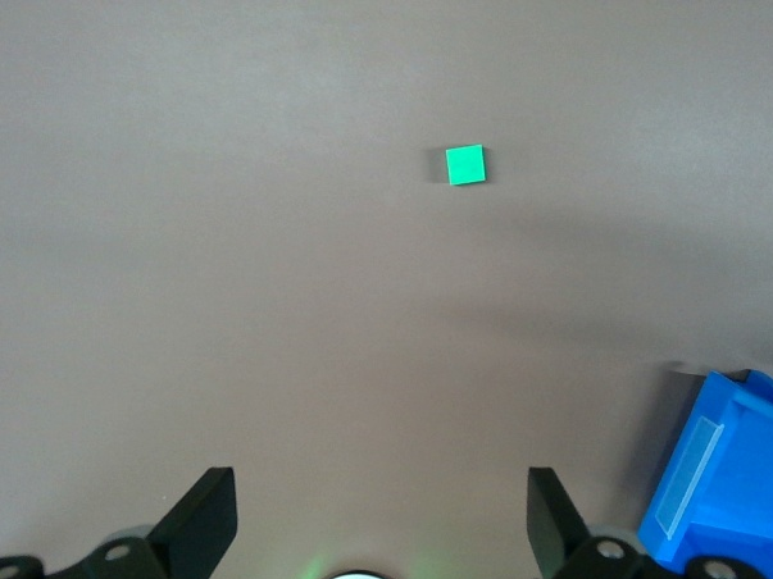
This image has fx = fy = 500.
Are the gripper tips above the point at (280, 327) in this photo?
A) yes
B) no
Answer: B)
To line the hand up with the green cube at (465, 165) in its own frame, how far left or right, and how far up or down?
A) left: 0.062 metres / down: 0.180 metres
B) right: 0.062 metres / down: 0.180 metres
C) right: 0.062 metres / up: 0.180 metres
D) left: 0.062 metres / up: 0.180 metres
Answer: C)
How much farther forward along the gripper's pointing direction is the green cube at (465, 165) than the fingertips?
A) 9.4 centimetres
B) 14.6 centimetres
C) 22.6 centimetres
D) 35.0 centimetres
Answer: D)
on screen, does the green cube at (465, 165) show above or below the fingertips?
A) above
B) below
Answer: A)
